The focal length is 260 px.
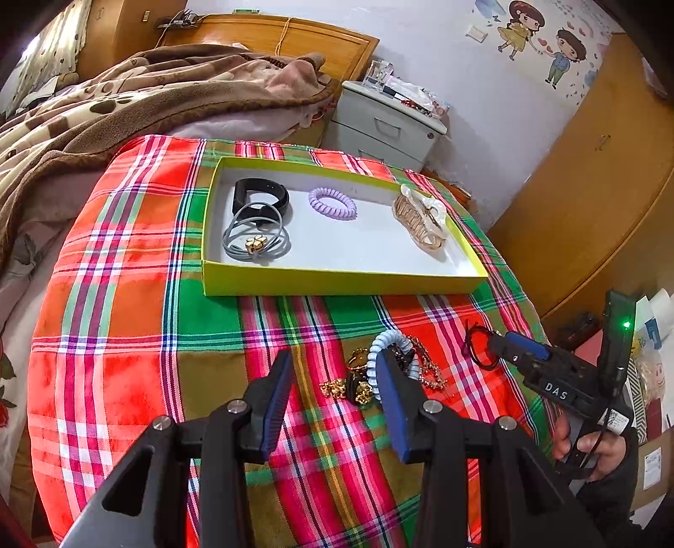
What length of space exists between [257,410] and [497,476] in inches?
3.07

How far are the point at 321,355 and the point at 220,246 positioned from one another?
4.53 inches

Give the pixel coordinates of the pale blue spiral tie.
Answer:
(386, 342)

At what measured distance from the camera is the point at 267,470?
115 mm

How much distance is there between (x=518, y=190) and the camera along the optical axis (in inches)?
43.69

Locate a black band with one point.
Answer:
[261,195]

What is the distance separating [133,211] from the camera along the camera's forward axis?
0.179 meters

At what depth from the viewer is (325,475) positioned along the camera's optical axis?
0.123 m

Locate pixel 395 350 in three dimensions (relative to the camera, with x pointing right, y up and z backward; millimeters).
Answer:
(41, -40, -166)

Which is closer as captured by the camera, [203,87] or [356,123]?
[203,87]

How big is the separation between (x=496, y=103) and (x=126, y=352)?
155.1cm

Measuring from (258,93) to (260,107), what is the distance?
0.072m

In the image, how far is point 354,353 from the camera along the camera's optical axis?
17.8 centimetres

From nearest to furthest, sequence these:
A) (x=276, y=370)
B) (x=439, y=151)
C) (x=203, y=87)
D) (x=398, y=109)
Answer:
(x=276, y=370)
(x=203, y=87)
(x=398, y=109)
(x=439, y=151)

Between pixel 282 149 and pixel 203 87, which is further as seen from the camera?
pixel 203 87

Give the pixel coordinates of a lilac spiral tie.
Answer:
(332, 203)

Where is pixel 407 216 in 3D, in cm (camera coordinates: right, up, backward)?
(8.9, 8.8, -29.3)

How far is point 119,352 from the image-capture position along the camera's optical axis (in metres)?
0.114

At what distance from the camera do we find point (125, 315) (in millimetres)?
129

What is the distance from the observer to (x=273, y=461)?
4.68 inches

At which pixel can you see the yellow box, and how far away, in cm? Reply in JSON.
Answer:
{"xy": [337, 283], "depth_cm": 18.7}
